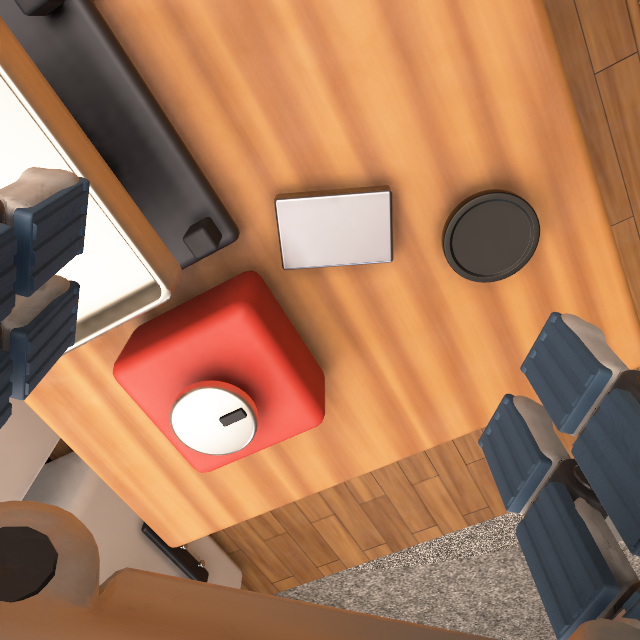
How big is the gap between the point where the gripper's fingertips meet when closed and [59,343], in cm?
6.4

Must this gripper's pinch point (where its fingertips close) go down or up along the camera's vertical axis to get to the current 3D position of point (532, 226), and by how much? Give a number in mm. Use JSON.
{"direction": "up", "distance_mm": 73}

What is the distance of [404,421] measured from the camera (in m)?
0.538

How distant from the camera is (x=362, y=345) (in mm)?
496

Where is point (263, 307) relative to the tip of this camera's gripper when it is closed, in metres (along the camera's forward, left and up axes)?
(0.273, 0.040, 0.011)

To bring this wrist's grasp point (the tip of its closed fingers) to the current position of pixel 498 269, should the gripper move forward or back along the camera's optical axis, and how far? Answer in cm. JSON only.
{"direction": "forward", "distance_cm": 29.0}

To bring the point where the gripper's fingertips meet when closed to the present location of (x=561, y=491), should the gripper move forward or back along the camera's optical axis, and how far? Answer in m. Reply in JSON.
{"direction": "back", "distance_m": 0.023}

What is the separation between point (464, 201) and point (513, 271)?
0.235ft

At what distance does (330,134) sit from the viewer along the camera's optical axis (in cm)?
40.7

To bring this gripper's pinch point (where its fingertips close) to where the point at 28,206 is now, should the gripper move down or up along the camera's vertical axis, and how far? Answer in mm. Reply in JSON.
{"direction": "up", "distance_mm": 24}

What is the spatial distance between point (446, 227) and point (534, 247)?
7.2 cm

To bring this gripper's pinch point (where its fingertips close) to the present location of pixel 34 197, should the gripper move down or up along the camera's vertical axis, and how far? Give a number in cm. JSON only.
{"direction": "up", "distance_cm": 2.6}

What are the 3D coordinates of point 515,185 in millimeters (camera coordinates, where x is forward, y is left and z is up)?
(425, -151, 104)

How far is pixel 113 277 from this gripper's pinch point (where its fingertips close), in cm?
23.6

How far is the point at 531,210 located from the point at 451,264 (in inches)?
2.78

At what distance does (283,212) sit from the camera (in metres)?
0.419

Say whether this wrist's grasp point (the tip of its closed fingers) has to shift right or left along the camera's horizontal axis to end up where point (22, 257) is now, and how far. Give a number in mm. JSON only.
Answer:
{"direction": "left", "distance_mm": 56}

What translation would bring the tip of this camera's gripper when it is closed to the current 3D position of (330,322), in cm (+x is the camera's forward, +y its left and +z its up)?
(33.5, -1.2, -0.1)

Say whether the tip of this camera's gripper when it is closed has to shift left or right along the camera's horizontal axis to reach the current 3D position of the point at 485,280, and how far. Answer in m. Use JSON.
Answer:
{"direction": "right", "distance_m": 0.136}

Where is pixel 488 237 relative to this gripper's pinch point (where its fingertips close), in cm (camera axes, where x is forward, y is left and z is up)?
(27.7, -13.4, 6.6)
